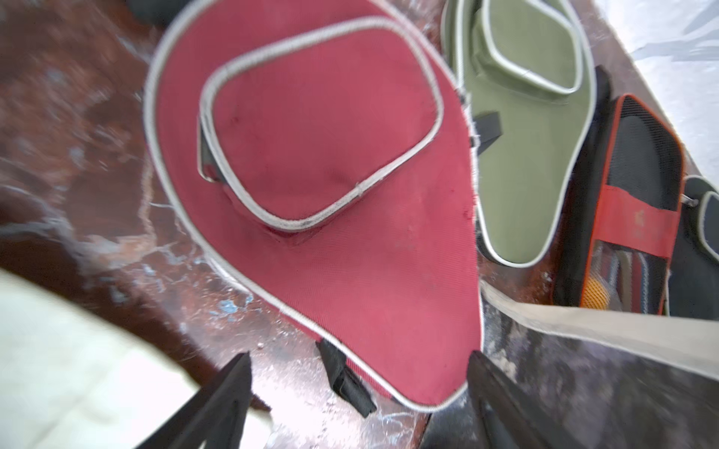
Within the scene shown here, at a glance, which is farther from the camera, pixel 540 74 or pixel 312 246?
pixel 540 74

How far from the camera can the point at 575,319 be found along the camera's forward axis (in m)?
0.182

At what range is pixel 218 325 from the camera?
6.12 inches

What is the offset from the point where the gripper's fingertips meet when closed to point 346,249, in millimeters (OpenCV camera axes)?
(-7, -35, 59)

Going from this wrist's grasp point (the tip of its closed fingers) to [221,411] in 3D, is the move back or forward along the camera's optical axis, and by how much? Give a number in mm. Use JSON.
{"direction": "back", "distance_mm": 19}

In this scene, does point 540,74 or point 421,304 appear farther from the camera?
point 540,74

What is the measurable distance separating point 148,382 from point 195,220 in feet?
0.272

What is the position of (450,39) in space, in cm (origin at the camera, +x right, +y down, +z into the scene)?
(8.2, -15.3, 22.3)

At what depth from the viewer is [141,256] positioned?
0.465ft

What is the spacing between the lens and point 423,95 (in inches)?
6.75

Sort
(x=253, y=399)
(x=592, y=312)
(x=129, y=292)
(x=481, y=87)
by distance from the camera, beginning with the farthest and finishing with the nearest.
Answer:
1. (x=481, y=87)
2. (x=592, y=312)
3. (x=253, y=399)
4. (x=129, y=292)

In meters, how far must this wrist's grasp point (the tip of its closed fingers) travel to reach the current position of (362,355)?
0.070

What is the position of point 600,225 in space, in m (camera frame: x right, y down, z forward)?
(0.255, 0.002, 0.264)

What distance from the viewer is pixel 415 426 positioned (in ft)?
0.686

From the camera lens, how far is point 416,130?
168 millimetres

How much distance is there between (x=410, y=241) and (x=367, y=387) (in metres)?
0.112

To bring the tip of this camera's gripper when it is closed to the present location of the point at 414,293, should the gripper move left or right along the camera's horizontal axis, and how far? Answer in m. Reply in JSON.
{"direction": "right", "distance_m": 0.038}

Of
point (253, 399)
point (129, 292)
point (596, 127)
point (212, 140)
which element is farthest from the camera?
point (596, 127)

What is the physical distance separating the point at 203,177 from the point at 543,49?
0.317m

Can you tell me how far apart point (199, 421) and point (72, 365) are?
0.350 ft

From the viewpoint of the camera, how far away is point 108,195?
13.7 centimetres

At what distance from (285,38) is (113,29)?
9.5 cm

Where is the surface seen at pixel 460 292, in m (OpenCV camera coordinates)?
(0.075, 0.048, 0.186)

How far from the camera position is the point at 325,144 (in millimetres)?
141

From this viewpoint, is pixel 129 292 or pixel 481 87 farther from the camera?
pixel 481 87

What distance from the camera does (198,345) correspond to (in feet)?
0.496

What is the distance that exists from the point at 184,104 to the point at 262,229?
6.8 cm
